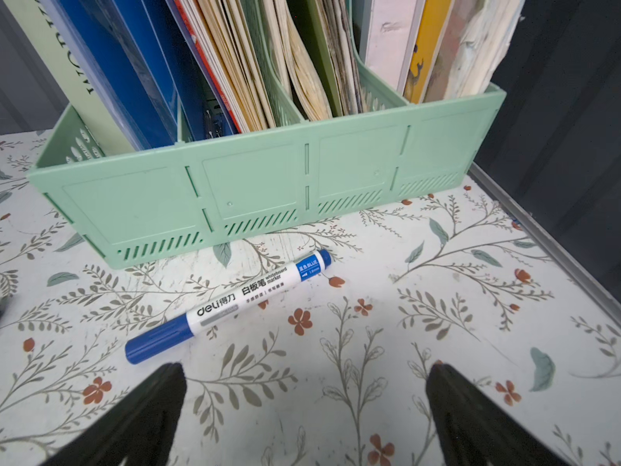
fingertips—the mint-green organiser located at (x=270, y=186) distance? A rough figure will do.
The gap is 14 centimetres.
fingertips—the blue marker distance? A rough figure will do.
The gap is 10 centimetres.
